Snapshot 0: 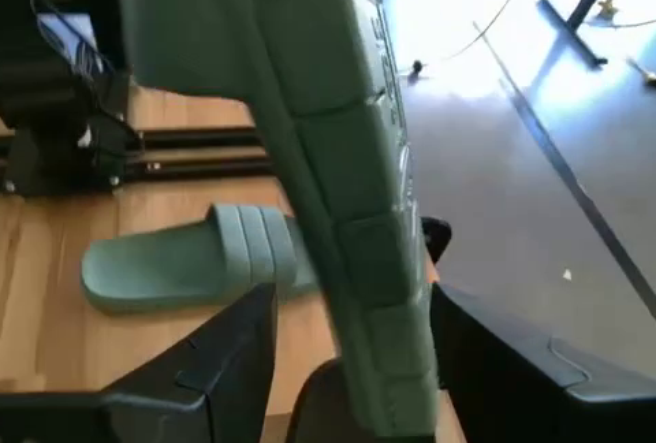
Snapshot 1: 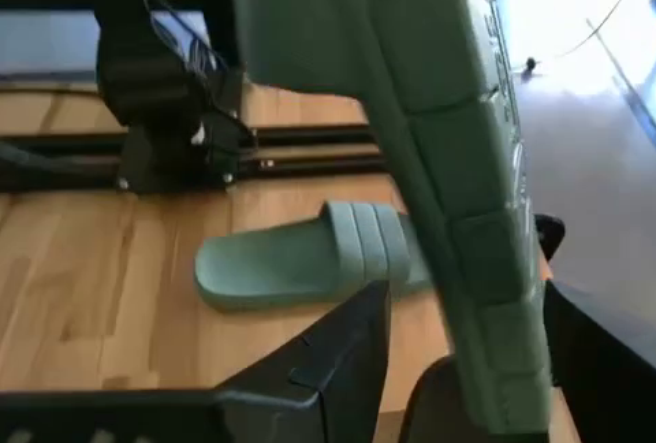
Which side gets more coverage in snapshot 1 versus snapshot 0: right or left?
left

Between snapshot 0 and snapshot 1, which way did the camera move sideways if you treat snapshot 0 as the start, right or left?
left

